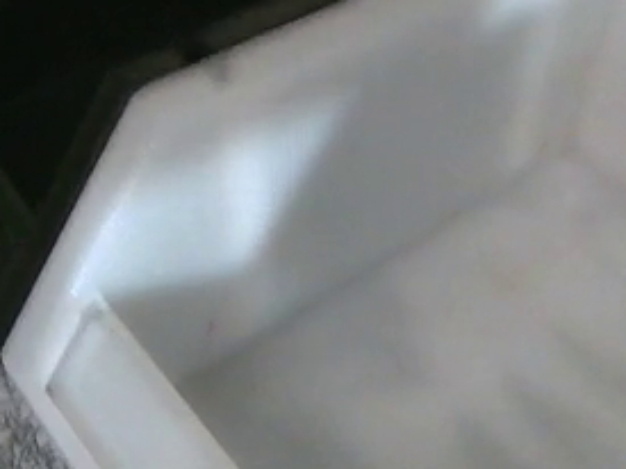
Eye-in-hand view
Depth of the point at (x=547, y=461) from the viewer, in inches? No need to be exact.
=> 8in
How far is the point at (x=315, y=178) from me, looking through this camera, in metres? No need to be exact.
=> 0.20m
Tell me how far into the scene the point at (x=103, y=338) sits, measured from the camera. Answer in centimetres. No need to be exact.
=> 17cm
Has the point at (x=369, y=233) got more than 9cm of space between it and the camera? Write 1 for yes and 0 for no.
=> 1
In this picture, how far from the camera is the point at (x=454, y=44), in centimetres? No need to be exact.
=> 20cm
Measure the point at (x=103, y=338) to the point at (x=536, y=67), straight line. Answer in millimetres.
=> 128mm
